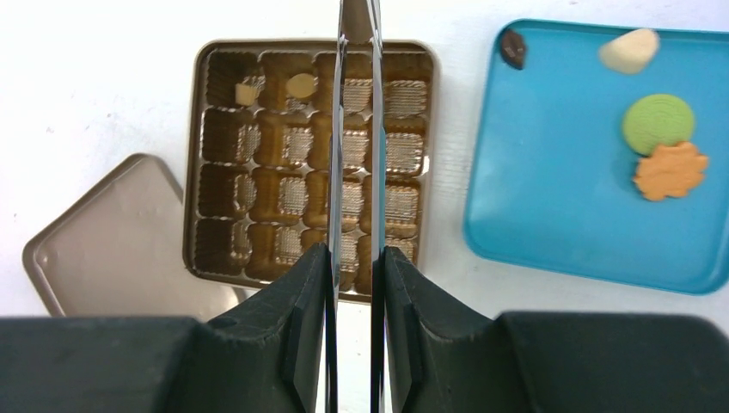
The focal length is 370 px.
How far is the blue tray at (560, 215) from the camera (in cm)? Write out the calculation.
Real size ≈ 18.7 cm
Edges: (594, 277), (611, 27)
Apparent size = √((611 − 594)² + (277 − 27)²) = 251 px
Distance = focal length × real size / apparent size = 370 × 18.7 / 251 = 27.6 cm
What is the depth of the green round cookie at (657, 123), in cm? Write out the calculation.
Real size ≈ 3.7 cm
Edges: (647, 96), (666, 145)
Apparent size = √((666 − 647)² + (145 − 96)²) = 53 px
Distance = focal length × real size / apparent size = 370 × 3.7 / 53 = 25.8 cm
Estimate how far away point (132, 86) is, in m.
0.357
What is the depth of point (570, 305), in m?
0.285
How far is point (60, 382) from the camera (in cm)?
3.0
